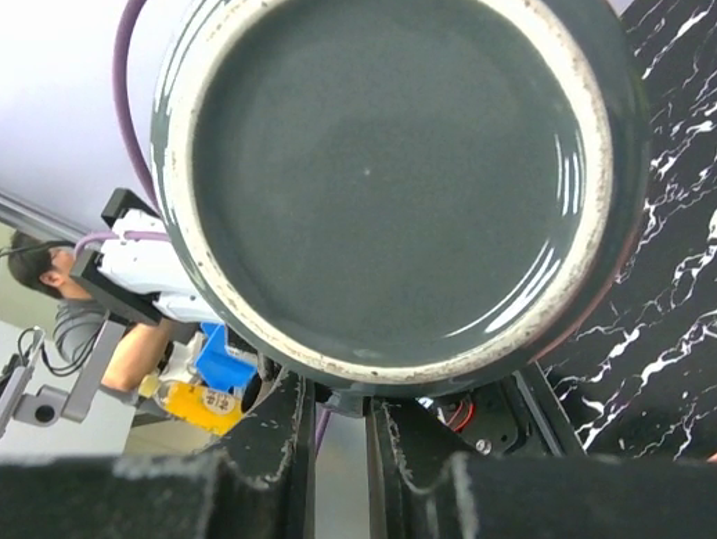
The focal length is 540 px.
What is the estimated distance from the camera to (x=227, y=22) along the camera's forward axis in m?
0.079

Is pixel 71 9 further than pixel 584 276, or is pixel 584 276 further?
pixel 71 9

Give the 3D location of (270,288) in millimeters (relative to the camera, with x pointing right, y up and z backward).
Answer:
(-16, -4, -97)

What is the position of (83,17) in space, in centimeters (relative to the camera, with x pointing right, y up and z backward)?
(-29.8, 27.3, -58.8)

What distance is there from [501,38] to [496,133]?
13mm

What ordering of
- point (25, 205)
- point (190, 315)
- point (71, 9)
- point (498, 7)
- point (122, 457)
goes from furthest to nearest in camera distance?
point (25, 205) → point (71, 9) → point (190, 315) → point (498, 7) → point (122, 457)

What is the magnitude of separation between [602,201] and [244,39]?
2.35 inches

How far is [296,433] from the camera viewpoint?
3.45 inches

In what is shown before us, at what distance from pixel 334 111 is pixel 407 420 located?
5.3 cm

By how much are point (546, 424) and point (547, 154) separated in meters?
0.400

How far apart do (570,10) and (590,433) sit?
1.277 ft

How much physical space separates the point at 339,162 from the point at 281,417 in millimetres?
45

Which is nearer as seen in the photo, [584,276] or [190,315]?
[584,276]

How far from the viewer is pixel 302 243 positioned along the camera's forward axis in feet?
0.305

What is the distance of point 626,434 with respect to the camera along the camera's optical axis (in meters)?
0.378

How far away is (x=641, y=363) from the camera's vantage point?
15.54 inches

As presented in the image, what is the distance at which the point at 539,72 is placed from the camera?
7.9 cm

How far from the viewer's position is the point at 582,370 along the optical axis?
1.431 ft

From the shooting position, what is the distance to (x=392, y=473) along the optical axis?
0.069 metres

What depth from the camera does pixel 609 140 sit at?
8.1 centimetres

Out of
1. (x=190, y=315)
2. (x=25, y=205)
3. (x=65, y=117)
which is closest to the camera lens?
(x=190, y=315)

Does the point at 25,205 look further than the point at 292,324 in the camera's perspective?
Yes

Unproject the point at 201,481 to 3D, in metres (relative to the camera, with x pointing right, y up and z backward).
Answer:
(-0.011, -0.015, -0.039)
